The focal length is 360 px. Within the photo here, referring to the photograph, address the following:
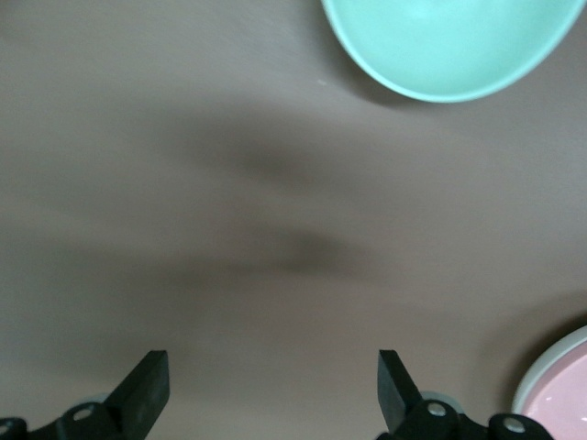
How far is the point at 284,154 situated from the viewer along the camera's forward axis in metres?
0.249

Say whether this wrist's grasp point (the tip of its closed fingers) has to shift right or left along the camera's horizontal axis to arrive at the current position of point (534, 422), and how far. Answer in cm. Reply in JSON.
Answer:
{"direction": "right", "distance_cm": 7.4}

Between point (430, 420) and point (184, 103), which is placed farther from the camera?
point (184, 103)

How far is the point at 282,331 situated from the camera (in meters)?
0.301

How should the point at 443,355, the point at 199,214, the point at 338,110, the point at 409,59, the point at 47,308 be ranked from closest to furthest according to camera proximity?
1. the point at 409,59
2. the point at 338,110
3. the point at 199,214
4. the point at 47,308
5. the point at 443,355

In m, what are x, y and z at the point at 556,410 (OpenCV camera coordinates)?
(0.240, 0.172, 0.327)

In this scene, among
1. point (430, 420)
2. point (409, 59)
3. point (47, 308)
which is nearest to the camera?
point (430, 420)

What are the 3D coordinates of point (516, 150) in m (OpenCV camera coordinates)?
(0.158, -0.053, 0.253)

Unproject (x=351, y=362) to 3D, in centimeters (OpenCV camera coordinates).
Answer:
(4.9, 12.3, 31.5)

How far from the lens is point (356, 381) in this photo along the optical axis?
1.060 ft

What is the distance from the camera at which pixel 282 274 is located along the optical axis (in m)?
0.282

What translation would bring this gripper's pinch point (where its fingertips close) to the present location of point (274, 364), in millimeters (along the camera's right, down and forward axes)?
(-9, 62, 149)

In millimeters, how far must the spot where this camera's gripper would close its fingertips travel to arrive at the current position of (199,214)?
134

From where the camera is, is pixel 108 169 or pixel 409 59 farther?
pixel 108 169

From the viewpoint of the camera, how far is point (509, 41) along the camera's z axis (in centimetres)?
20.2

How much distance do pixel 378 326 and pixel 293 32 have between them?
234 mm

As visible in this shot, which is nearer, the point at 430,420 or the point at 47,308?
the point at 430,420

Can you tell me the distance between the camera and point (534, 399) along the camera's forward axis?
1.007 ft

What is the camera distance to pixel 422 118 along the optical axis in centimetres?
24.3

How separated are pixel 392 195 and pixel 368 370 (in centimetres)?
16.4

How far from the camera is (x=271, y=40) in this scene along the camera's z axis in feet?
0.733

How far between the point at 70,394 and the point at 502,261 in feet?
1.283

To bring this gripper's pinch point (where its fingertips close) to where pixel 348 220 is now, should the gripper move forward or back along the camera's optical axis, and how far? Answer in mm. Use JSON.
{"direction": "forward", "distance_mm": 103}

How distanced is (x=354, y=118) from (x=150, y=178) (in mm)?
148

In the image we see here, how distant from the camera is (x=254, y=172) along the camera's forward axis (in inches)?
9.96

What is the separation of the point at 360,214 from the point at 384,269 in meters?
0.051

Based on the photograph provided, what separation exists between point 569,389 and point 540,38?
303 mm
